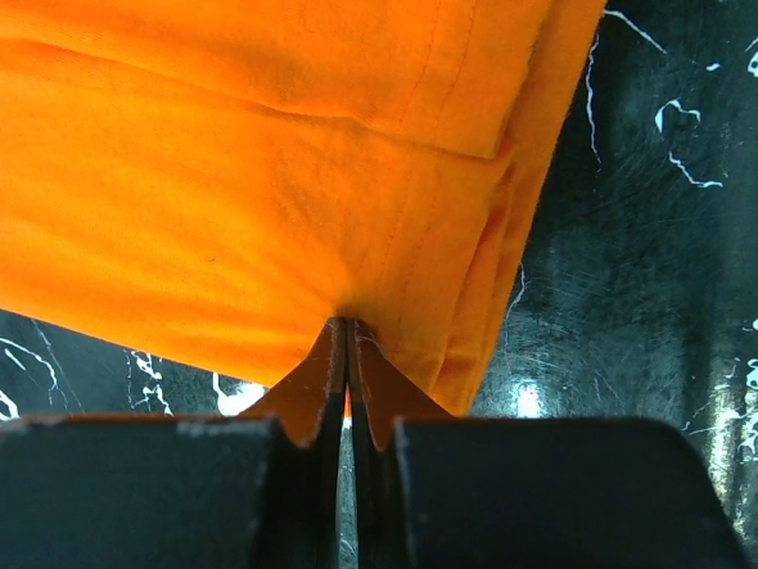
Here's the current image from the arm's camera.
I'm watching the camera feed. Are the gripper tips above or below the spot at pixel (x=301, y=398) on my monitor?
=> above
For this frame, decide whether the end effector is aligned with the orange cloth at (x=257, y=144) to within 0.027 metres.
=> no
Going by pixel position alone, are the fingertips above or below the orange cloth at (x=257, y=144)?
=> below
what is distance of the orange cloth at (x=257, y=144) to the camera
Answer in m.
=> 0.130 metres
